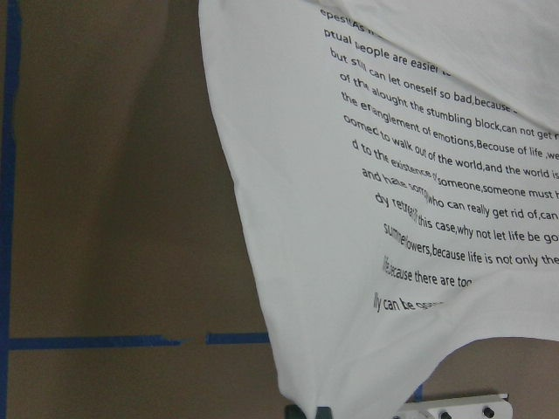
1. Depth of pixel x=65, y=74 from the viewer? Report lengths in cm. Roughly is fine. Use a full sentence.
Pixel x=65, y=74 appears at a camera distance of 31 centimetres.
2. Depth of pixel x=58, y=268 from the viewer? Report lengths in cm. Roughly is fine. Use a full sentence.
Pixel x=58, y=268 appears at a camera distance of 32 centimetres.
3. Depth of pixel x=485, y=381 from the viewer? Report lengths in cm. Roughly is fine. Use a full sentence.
Pixel x=485, y=381 appears at a camera distance of 42 centimetres.
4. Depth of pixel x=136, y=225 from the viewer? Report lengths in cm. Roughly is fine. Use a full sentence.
Pixel x=136, y=225 appears at a camera distance of 33 centimetres.
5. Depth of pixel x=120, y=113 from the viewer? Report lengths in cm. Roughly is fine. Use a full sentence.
Pixel x=120, y=113 appears at a camera distance of 32 centimetres.
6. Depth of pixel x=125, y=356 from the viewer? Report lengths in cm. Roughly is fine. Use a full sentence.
Pixel x=125, y=356 appears at a camera distance of 34 centimetres.
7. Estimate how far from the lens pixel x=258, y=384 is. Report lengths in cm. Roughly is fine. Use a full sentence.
Seen from the camera, pixel x=258, y=384 lies at a depth of 38 centimetres.
